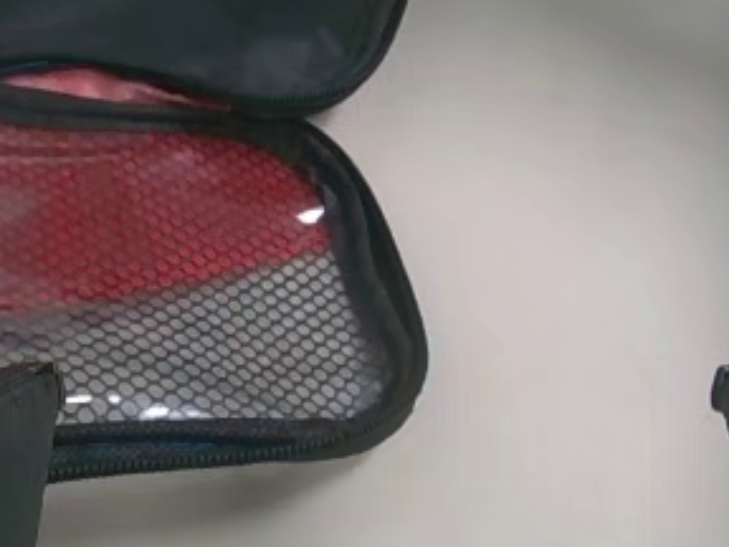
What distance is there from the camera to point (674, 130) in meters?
0.311

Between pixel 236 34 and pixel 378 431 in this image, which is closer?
pixel 378 431

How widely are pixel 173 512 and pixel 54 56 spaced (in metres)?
0.140

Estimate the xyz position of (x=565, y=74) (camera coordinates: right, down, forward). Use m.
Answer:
(0.064, -0.063, 0.324)

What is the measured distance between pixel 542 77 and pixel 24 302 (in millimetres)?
179

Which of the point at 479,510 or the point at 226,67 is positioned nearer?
the point at 479,510

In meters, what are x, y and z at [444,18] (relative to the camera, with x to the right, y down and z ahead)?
(0.026, -0.084, 0.336)

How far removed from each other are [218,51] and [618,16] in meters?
0.142

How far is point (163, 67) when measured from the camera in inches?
11.15

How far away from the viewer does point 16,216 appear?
0.244 metres

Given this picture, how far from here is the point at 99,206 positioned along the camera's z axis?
251 mm

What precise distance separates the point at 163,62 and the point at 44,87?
0.114 ft

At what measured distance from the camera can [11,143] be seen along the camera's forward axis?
25.7 centimetres

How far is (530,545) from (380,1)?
0.599ft

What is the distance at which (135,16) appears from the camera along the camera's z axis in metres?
0.300

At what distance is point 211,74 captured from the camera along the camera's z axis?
0.937 feet

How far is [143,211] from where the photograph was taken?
25.3cm

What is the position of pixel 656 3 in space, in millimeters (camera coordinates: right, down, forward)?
(101, -94, 354)

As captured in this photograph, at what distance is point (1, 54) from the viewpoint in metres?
0.275

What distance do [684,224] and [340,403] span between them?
0.388 feet
